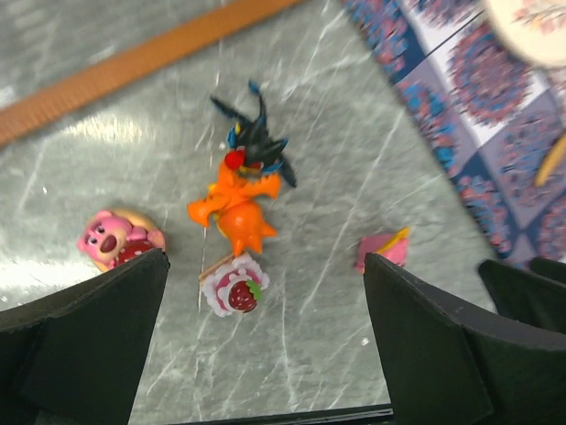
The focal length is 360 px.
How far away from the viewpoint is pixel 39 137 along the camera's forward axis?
0.269 metres

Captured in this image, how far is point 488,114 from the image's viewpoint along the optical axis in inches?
15.36

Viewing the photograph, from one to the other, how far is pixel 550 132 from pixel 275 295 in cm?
37.2

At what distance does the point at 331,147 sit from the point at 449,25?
180 mm

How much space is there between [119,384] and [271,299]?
0.237 m

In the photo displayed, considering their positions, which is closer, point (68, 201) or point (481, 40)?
point (68, 201)

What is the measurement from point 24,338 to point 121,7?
0.287 m

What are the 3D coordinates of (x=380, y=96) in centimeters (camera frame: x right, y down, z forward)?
(9.5, -11.3, 35.1)

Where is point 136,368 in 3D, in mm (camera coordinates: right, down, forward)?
(-49, 53, 119)

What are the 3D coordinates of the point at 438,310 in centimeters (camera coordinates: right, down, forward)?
(3.7, 2.3, 8.5)

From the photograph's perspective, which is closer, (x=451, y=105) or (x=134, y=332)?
(x=134, y=332)

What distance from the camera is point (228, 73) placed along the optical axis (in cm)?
30.6

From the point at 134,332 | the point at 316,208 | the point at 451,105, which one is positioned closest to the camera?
the point at 134,332

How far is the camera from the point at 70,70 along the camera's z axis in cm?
27.0

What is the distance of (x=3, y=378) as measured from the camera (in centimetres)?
6.1

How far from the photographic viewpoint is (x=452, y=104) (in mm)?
375

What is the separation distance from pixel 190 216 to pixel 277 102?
13.0 cm

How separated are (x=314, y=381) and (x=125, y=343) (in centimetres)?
29.4

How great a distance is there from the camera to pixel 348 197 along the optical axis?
1.152ft

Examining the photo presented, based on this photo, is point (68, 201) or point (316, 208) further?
point (316, 208)

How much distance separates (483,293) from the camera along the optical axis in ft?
1.360

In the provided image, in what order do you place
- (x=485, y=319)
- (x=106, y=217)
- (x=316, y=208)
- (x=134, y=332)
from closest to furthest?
(x=485, y=319)
(x=134, y=332)
(x=106, y=217)
(x=316, y=208)

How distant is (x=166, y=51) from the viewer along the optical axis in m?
0.268
